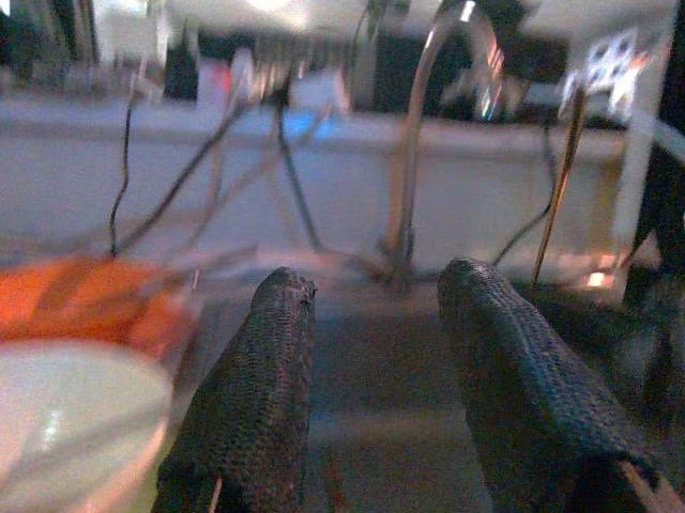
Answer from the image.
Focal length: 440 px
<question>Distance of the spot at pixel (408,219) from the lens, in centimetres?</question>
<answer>58.2 cm.</answer>
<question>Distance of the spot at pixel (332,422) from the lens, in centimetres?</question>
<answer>54.7 cm.</answer>
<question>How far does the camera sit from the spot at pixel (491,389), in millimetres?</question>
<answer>71 mm.</answer>
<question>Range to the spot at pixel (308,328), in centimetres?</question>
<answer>8.2 cm.</answer>
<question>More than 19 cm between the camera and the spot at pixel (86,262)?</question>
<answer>Yes.</answer>
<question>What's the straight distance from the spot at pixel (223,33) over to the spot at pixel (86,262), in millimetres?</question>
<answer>347 mm.</answer>
